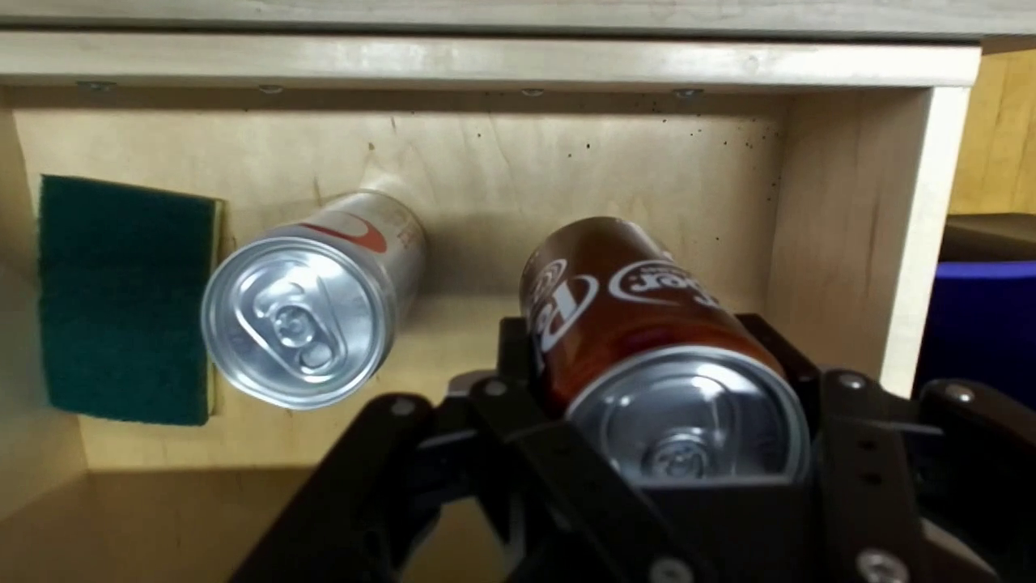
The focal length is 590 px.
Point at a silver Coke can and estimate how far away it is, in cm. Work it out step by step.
Position in the image: (316, 300)
Edge pixels: (277, 227), (372, 375)
Apparent size = sqrt((372 - 277)**2 + (375 - 227)**2) = 176 px
True size ~ 5.3 cm
Distance = focal length * true size / apparent size = 590 * 5.3 / 176 = 17.8 cm
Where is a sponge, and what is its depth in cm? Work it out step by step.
Position in the image: (125, 300)
Edge pixels: (118, 419), (130, 186)
Apparent size = sqrt((130 - 118)**2 + (419 - 186)**2) = 233 px
True size ~ 11.1 cm
Distance = focal length * true size / apparent size = 590 * 11.1 / 233 = 28.1 cm
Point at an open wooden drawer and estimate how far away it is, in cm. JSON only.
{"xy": [486, 60], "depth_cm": 17.3}
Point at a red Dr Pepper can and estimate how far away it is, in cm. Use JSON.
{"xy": [655, 340], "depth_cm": 12.2}
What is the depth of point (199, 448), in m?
0.31
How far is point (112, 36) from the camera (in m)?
0.16
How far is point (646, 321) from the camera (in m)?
0.13
